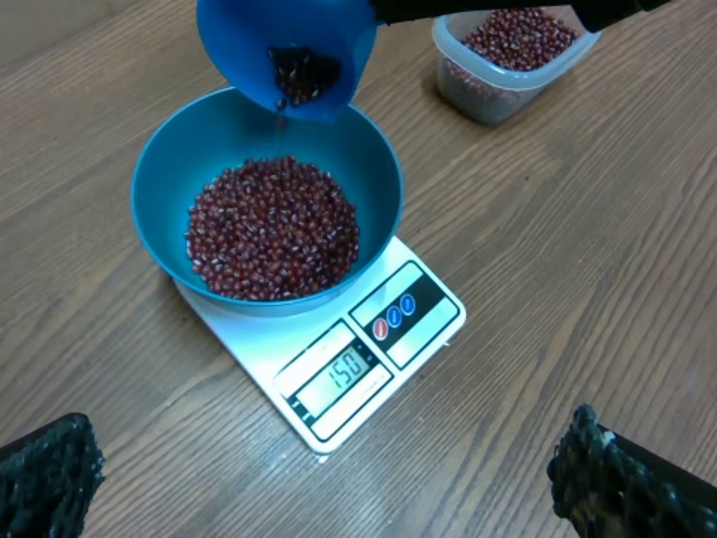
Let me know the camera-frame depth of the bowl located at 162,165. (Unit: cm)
31.5 centimetres.
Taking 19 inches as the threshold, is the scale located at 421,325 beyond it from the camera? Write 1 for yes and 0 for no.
0
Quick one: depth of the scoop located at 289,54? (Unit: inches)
9.9 inches.
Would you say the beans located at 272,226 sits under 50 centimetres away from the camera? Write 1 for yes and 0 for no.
1
